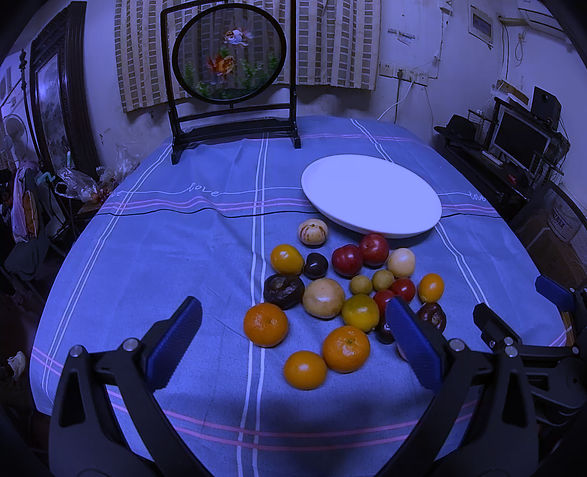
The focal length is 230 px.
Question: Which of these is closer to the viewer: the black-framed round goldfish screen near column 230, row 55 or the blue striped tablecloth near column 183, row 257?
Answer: blue striped tablecloth

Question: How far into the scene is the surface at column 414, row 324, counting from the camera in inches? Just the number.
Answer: 3.1

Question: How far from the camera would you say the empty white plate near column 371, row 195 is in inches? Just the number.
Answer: 15.6

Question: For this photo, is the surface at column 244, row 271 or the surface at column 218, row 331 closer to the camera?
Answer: surface at column 218, row 331

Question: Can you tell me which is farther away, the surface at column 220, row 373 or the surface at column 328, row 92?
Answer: surface at column 328, row 92

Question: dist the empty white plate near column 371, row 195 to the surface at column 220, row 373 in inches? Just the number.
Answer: 14.5

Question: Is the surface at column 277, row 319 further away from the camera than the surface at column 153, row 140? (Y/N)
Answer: N

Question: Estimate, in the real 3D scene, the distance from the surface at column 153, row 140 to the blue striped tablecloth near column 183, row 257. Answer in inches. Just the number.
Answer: 49.2

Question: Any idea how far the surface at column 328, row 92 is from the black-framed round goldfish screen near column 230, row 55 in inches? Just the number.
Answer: 31.2

